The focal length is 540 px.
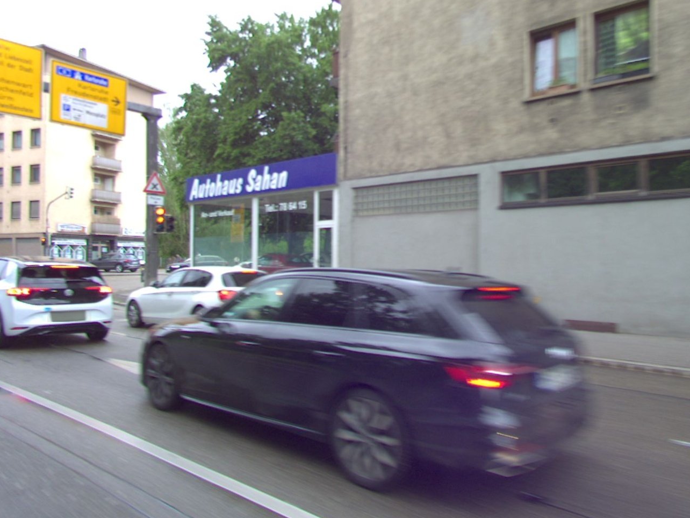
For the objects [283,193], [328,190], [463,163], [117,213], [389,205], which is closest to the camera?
[463,163]

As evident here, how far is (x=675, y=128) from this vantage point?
31.4 ft

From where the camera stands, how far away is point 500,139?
39.8ft

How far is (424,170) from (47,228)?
4108 cm

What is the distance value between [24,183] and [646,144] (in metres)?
48.7

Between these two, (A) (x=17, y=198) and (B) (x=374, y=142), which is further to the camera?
(A) (x=17, y=198)

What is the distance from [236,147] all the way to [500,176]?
58.7 feet

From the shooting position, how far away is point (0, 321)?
375 inches

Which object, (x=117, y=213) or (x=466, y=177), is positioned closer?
(x=466, y=177)

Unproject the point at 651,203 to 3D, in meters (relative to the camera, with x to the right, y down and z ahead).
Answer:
(5.95, -1.05, 9.91)

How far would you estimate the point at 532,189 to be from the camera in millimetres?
12165

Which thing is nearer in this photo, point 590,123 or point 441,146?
point 590,123

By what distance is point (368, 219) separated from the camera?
15.1 m

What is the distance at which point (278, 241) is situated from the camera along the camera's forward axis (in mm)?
33329

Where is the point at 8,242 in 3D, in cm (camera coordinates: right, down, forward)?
(-2800, -142, 4776)

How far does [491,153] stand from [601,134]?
255 centimetres

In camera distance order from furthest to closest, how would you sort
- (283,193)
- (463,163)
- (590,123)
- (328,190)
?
(283,193), (328,190), (463,163), (590,123)

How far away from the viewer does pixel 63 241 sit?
4707 cm

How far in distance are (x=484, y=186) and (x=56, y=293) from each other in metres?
8.93

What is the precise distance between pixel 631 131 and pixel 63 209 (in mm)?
46669

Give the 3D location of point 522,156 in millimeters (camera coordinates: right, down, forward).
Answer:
(4021, -2249, 11742)

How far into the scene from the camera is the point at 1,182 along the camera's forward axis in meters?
48.0

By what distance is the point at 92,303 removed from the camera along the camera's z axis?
9.90 meters
